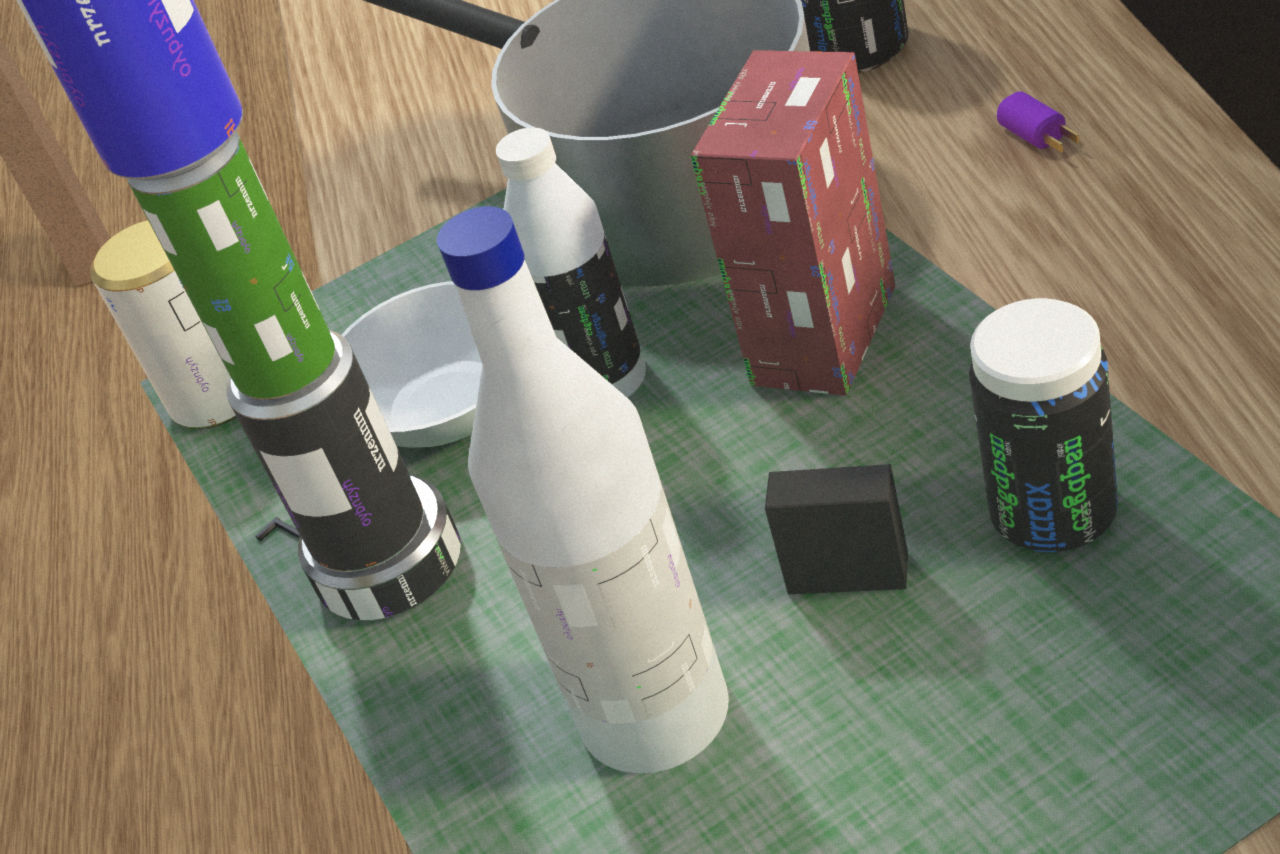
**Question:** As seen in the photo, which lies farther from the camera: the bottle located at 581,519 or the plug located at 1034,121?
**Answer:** the plug

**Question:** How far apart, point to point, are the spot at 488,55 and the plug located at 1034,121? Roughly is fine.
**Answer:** 458 mm

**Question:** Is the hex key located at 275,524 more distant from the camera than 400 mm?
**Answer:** yes

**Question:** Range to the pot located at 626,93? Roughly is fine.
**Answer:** 1235 mm

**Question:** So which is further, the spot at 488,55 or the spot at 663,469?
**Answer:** the spot at 488,55

